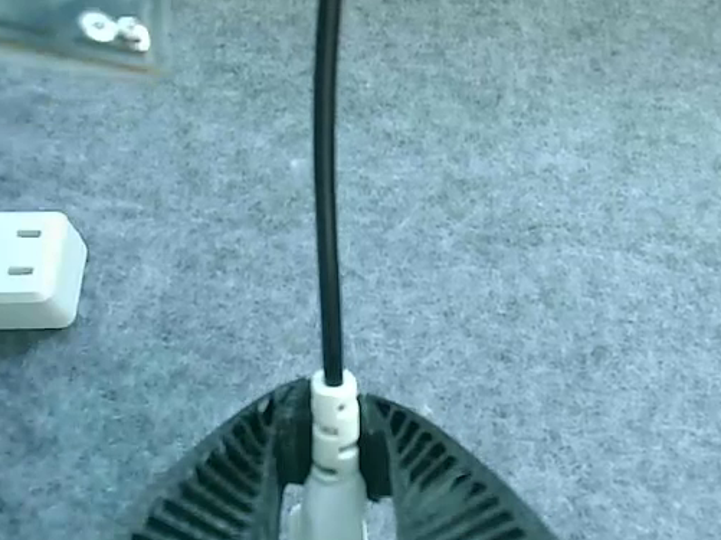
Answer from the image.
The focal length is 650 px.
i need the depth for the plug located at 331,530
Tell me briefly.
Around 4.7 in.
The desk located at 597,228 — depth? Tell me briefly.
About 8.6 in.
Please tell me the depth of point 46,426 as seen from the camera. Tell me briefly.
6.9 in.
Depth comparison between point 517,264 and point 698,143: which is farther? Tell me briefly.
Point 698,143 is further.
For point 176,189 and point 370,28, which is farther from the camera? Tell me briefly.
The farther one is point 370,28.
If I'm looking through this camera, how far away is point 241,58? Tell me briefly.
That's 9.4 in.
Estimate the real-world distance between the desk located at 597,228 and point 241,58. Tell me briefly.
It's about 5.5 in.
